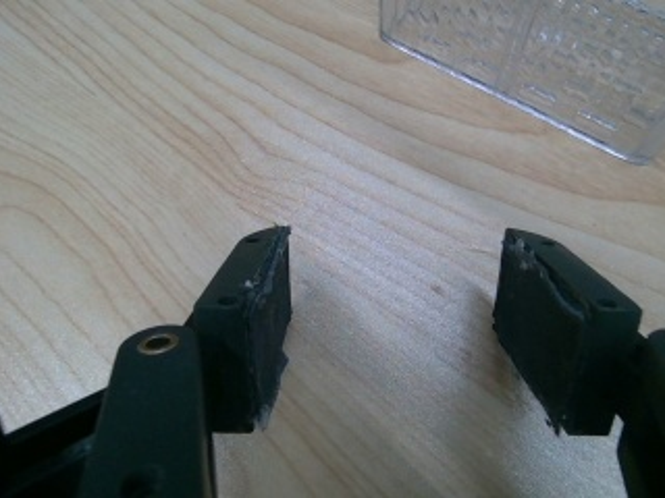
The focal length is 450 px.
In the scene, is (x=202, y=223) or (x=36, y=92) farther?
(x=36, y=92)

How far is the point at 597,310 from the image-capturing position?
6.4 centimetres

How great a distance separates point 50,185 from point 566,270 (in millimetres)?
135

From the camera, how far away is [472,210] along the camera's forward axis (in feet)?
0.397

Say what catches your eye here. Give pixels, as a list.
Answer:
- clear box (582, 63)

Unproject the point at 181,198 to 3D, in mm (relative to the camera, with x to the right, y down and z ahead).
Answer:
(-42, -14, 128)

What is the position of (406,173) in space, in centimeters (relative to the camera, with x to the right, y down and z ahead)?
(2.1, -2.2, 12.8)

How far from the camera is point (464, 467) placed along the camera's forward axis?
9.0 cm

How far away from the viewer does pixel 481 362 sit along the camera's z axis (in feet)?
0.330

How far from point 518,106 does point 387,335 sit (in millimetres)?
86

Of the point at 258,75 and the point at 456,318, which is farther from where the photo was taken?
the point at 258,75

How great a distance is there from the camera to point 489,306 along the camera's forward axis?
0.107 meters

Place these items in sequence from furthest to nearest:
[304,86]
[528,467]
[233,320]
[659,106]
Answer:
[304,86]
[659,106]
[528,467]
[233,320]

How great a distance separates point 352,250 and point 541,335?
5.3cm

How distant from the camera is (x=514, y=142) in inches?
5.21

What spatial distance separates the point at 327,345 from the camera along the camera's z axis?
0.105 metres

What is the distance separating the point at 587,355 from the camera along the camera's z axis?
0.065 metres
